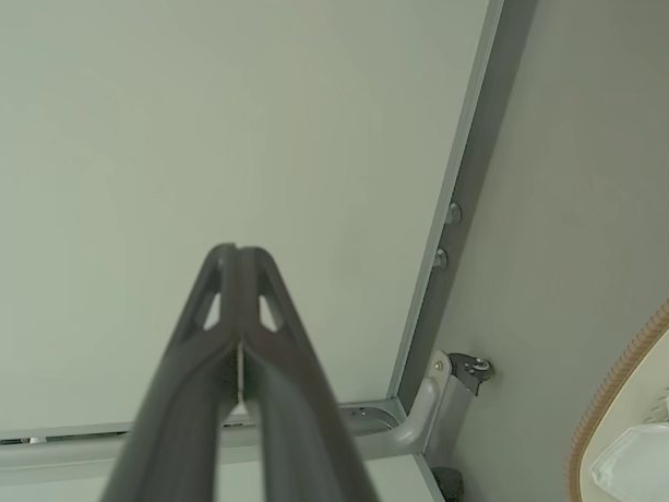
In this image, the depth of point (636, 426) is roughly 19.3 inches.
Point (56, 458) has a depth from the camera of 32.3 inches.
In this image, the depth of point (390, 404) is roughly 42.7 inches.
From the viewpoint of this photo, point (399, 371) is 41.5 inches away.
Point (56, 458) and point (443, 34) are 33.7 inches apart.
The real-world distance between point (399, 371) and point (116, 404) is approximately 20.4 inches.
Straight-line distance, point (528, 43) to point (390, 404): 26.4 inches.
